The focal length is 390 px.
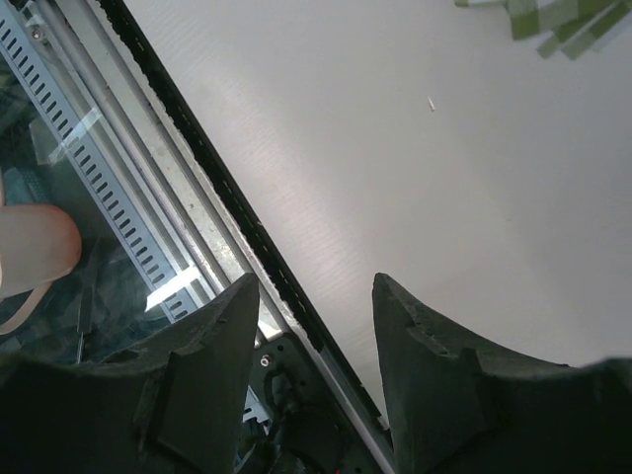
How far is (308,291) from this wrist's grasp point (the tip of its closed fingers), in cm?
21.1

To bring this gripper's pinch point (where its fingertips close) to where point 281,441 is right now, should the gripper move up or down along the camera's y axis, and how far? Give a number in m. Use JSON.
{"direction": "down", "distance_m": 0.140}

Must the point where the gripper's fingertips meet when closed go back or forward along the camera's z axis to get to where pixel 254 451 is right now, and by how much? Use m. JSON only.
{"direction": "forward", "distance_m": 0.126}

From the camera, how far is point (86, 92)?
0.380 m

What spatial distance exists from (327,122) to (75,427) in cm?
30.8

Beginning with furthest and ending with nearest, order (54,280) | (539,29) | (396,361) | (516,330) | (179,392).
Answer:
(54,280) → (516,330) → (539,29) → (396,361) → (179,392)

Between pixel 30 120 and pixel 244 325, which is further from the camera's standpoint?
pixel 30 120

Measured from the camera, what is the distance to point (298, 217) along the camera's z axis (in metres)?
0.347

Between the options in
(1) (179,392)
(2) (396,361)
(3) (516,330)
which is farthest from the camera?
(3) (516,330)

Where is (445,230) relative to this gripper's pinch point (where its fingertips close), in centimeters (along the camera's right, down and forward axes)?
(10.5, -2.2, 16.5)

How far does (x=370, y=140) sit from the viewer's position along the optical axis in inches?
12.50

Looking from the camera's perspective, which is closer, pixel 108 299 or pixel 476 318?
pixel 476 318

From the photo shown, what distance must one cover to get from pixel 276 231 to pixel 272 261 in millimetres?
35

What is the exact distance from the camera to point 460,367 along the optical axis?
0.064 metres

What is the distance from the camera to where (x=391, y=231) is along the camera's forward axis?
0.327 metres

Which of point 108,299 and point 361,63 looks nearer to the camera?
point 361,63

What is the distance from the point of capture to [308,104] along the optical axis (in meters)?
0.326

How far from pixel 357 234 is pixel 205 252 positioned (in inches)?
6.04

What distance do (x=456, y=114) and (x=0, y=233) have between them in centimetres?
39.8

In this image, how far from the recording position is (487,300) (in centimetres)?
31.6

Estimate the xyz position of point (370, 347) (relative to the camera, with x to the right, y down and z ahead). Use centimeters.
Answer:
(4.7, 10.1, 35.2)

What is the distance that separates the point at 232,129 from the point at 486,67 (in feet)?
0.704

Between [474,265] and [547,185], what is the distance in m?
0.081

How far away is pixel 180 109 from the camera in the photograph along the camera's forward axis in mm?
361

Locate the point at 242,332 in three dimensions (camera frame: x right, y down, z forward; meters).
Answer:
(-0.022, 0.028, 0.112)

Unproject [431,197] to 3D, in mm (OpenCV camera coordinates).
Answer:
(91, -31, 313)

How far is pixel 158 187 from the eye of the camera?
37.9 cm
